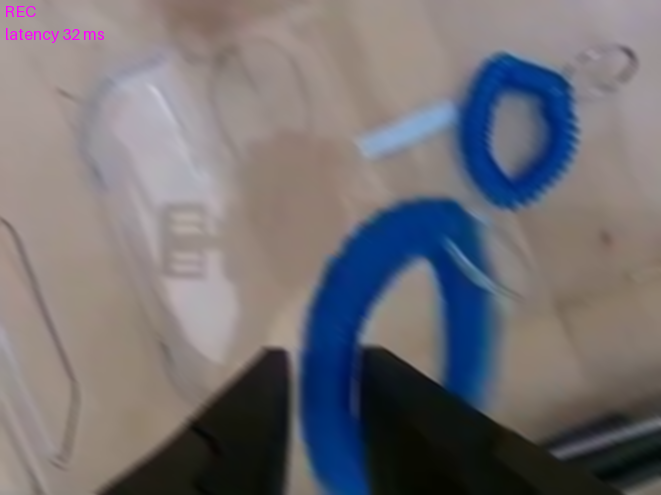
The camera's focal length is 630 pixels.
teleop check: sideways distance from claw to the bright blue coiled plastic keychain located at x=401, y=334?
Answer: Close to 51 millimeters to the right.
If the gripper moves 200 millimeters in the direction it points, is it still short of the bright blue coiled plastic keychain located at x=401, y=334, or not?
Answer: No.
